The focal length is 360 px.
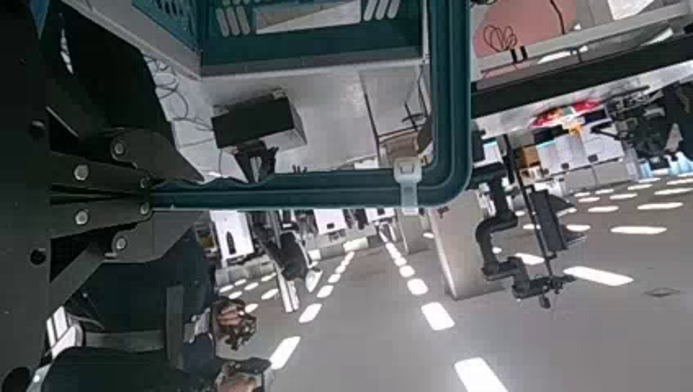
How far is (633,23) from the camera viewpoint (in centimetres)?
139.8

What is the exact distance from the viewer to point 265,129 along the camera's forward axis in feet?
8.094

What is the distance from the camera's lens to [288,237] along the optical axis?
2525 mm

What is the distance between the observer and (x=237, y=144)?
8.171ft

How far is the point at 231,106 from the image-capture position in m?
2.600

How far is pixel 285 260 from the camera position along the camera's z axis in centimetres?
245.6

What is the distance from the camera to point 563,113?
1.575 m

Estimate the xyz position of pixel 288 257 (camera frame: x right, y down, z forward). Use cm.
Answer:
(-41.9, 39.8, 246.5)

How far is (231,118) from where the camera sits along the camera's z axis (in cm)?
249.8

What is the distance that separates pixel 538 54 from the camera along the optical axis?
1.379 m

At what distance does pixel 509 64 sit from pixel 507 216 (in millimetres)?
680

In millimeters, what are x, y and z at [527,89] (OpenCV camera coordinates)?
(660, -413, 1307)

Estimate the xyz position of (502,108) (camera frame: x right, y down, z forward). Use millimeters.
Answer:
(571, -341, 1313)
